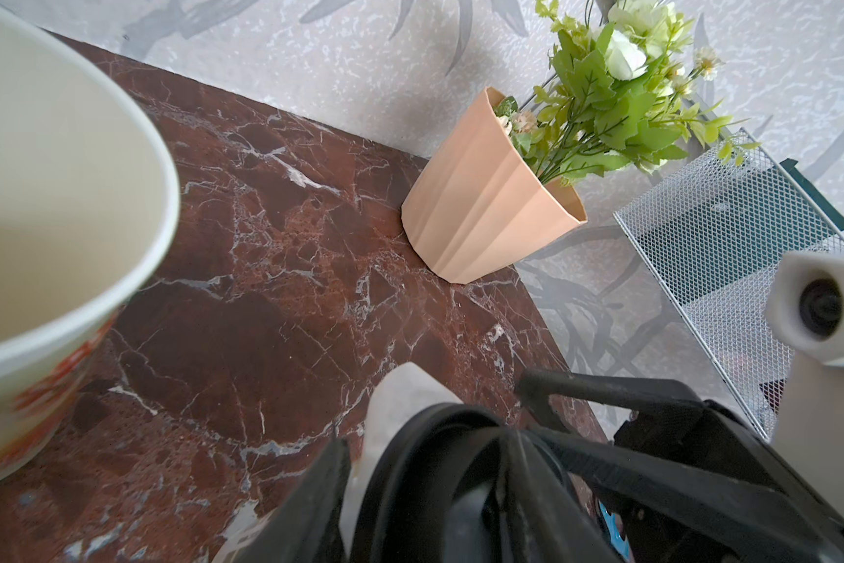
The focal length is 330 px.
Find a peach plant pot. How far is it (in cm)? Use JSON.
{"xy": [481, 215], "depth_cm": 37.1}
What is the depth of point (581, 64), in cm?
29.1
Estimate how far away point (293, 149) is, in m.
0.39
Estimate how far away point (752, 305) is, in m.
0.45
